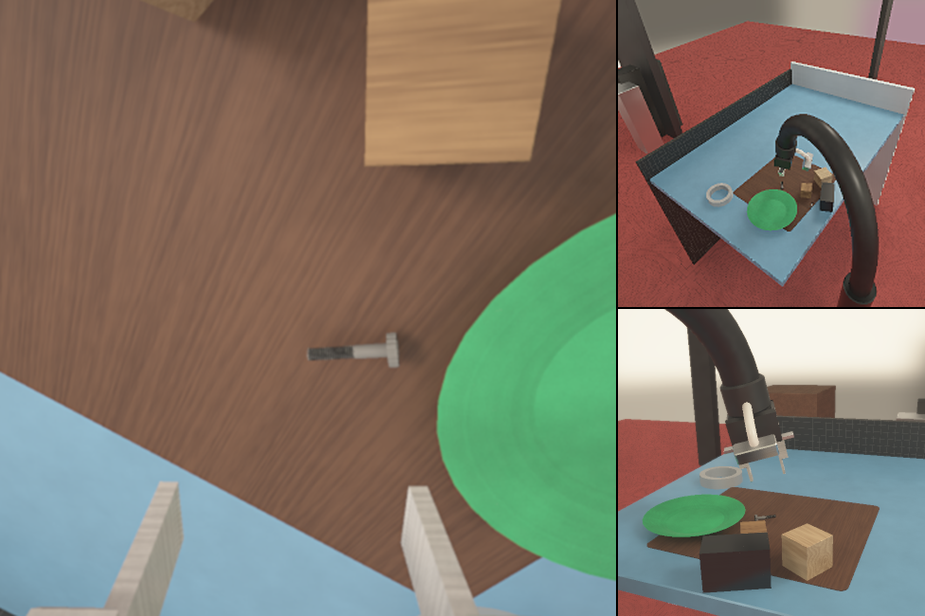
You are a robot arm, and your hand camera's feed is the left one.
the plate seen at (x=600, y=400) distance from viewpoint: 0.162 metres.
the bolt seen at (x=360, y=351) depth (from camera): 0.168 metres.
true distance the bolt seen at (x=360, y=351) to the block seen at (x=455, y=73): 0.106 metres.
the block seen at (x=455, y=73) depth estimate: 0.092 metres.
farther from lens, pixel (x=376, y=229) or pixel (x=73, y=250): Pixel (x=73, y=250).
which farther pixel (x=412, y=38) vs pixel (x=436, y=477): Pixel (x=436, y=477).
